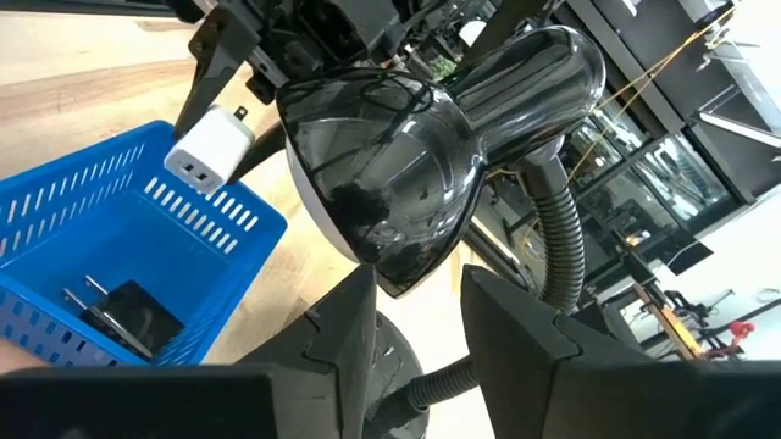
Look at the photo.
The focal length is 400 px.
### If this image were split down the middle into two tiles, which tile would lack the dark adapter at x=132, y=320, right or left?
Right.

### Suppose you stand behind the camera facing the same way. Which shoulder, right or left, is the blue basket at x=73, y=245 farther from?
Right.

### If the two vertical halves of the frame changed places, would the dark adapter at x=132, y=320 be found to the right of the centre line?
Yes.

